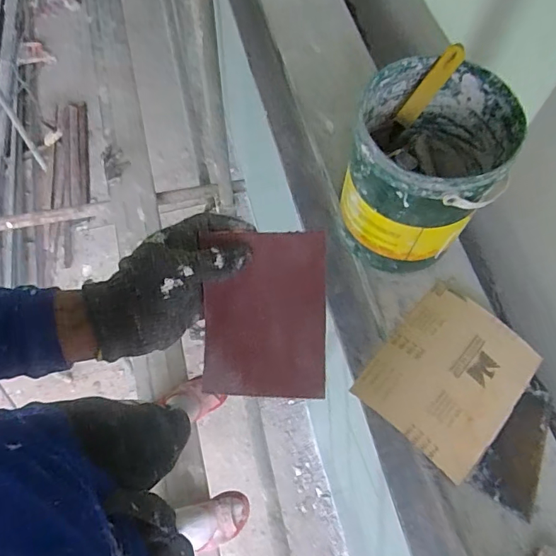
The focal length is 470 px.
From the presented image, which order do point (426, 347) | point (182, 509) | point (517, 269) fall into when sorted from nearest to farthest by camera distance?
point (426, 347) < point (517, 269) < point (182, 509)

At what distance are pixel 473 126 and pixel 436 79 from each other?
82mm

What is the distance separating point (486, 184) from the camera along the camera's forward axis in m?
0.465

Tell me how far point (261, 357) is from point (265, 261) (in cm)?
8.2

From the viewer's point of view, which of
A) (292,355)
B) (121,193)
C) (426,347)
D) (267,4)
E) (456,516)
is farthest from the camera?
(121,193)

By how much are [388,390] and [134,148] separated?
62.58 inches

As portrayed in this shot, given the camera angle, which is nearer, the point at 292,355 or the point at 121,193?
the point at 292,355

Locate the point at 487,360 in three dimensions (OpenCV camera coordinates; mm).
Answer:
(259, 102, 577)

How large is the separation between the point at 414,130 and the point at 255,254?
341mm

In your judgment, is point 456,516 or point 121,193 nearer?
point 456,516

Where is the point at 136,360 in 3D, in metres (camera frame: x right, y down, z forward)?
(-0.411, 0.239, 1.356)

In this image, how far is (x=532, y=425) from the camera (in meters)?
0.559

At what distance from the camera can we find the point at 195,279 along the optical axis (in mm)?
375

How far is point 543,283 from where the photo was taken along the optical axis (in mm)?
745

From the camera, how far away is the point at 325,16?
807 millimetres

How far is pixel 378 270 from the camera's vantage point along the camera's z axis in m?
0.639

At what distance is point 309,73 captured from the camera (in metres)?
0.803

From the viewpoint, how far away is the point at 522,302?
29.76 inches

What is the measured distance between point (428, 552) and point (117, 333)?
632 mm

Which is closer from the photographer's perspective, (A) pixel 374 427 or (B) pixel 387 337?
(B) pixel 387 337

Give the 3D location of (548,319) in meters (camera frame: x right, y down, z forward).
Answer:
(0.435, 0.068, 0.752)

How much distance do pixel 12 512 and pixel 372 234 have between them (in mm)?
459

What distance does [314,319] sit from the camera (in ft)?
1.285
